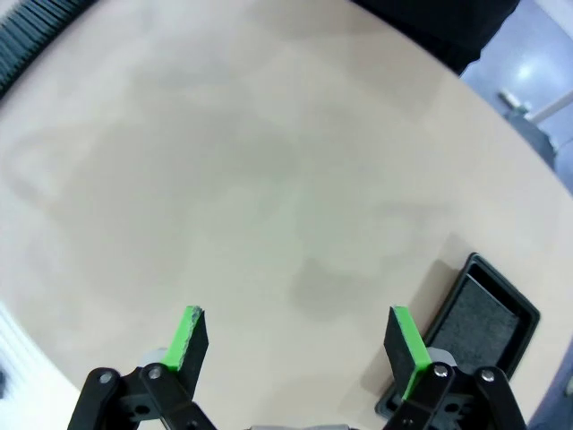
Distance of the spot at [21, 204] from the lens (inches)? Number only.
11.5
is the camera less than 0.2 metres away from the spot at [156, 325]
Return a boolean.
False
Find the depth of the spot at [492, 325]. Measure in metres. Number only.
0.297
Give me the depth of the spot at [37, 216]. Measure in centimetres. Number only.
29.3
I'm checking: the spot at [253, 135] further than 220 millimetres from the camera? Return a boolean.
True
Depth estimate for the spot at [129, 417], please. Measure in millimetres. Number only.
86
